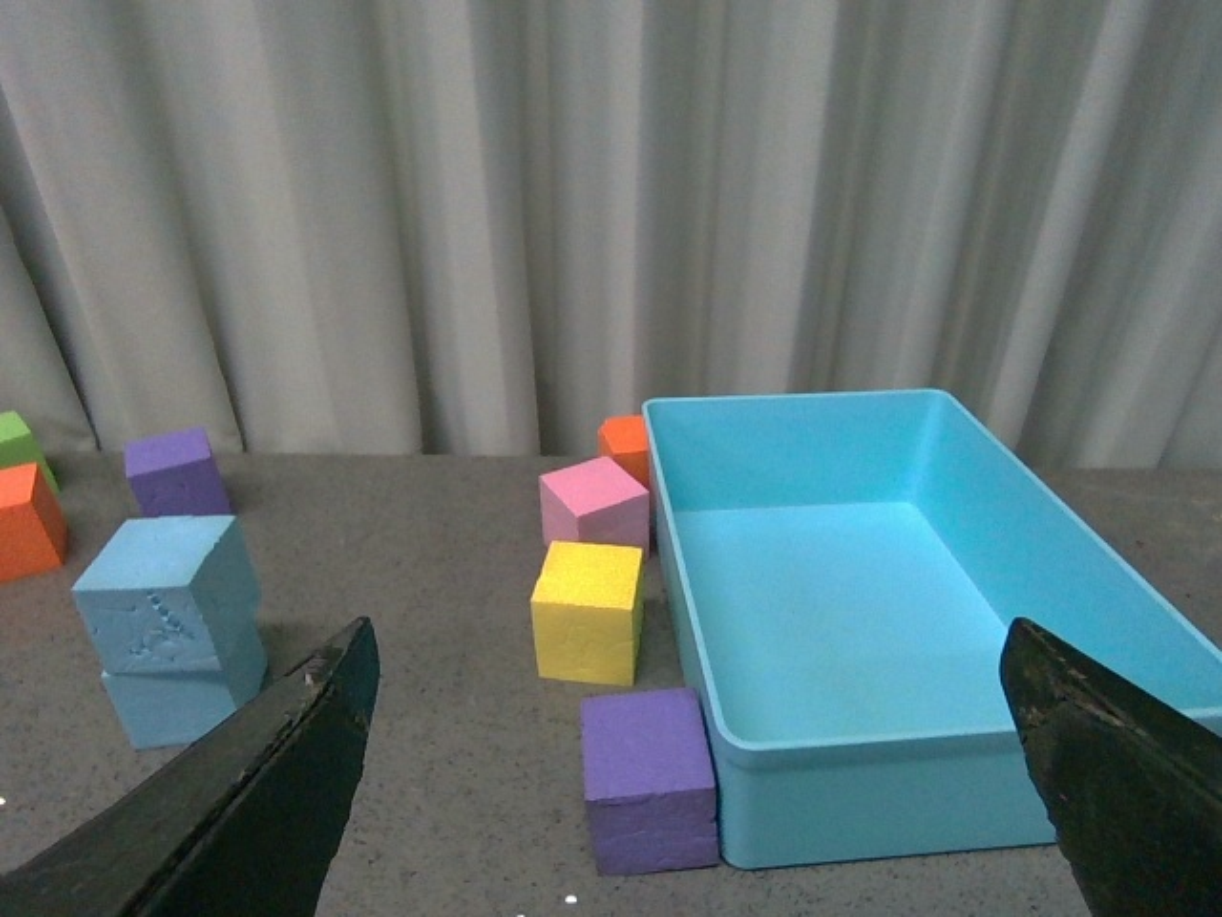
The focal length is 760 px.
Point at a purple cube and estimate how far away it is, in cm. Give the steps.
Pixel: (652, 788)
Edge pixels: (639, 692), (658, 870)
Apparent span = sqrt((658 - 639)^2 + (870 - 692)^2) = 179 px
True span ≈ 8.2 cm
Distance = focal length * true span / apparent span = 760 * 8.2 / 179 = 34.8 cm
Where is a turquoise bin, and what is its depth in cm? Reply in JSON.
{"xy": [854, 543], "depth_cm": 59.0}
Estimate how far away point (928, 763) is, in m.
0.318
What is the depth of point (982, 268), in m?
0.658
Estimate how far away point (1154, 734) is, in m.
0.075
